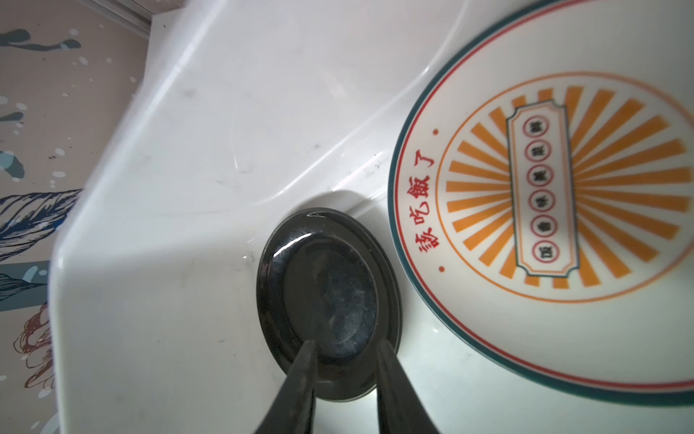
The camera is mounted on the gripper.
From the camera, how far is the point at [588, 72]? A rough figure will do. Tell me briefly.
=> The depth is 12 cm.
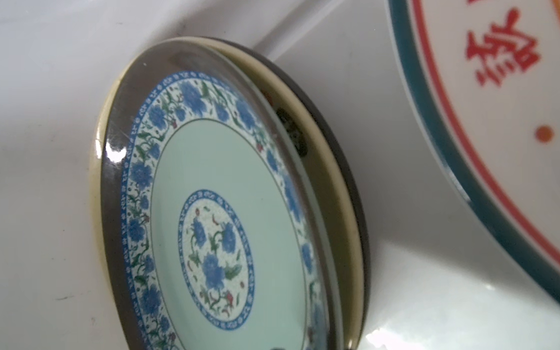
From the camera, how far is the point at [535, 321]? A rough figure will do. Tell me briefly.
=> The depth is 9 cm.
